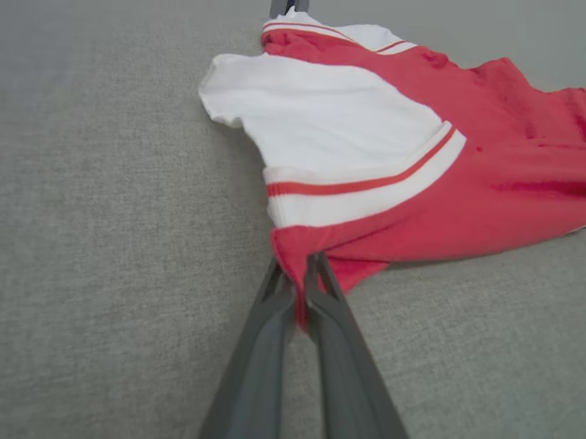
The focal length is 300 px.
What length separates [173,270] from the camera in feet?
0.358

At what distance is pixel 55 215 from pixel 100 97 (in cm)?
7.2

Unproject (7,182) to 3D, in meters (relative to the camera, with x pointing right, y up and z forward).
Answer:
(-0.108, 0.014, 0.113)

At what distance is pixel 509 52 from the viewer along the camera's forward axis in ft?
2.276

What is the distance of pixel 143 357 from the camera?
9.2 cm

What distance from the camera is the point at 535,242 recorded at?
0.176 m

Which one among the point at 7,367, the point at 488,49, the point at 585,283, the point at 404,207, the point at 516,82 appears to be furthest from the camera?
the point at 488,49

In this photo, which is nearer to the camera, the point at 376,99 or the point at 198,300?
the point at 198,300

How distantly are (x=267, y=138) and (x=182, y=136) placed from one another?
4.5 cm

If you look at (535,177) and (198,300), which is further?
(535,177)

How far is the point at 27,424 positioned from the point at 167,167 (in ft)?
0.325

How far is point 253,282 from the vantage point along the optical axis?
0.114 m

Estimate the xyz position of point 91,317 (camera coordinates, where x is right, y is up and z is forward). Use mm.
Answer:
(-64, -31, 94)

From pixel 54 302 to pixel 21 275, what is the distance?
15 millimetres

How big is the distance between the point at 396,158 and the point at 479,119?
134 millimetres

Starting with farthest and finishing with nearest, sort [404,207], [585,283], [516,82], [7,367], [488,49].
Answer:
[488,49] > [516,82] > [585,283] > [404,207] > [7,367]

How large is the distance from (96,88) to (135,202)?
0.078 meters

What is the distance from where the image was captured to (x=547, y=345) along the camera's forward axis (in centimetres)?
13.6

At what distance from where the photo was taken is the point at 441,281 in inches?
5.42

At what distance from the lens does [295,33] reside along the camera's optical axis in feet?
0.770

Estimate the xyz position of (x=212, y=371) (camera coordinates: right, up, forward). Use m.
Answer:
(-0.026, -0.049, 0.094)

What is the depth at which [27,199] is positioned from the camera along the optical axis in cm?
11.1

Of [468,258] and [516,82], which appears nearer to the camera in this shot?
[468,258]
